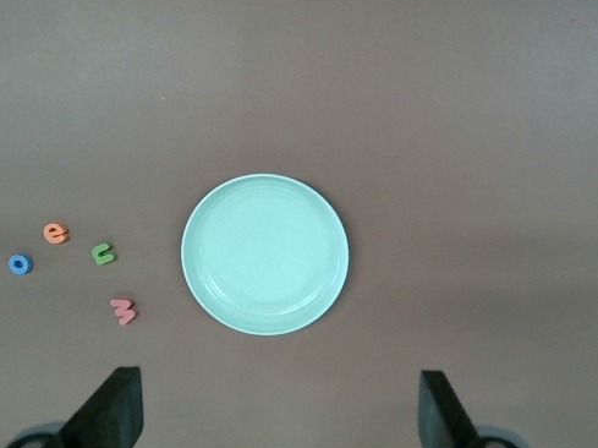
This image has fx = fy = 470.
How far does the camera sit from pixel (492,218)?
56.4 cm
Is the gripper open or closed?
It is open.
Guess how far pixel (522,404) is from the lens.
61.2 cm
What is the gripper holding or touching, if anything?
The gripper isn't holding or touching anything.
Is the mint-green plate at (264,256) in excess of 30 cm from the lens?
Yes
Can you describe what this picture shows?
A round mint-green plate sits on a plain grey-brown surface with four small colourful letters to its left, and two dark gripper fingers show at the bottom edge.
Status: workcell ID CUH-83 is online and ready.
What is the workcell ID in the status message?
CUH-83
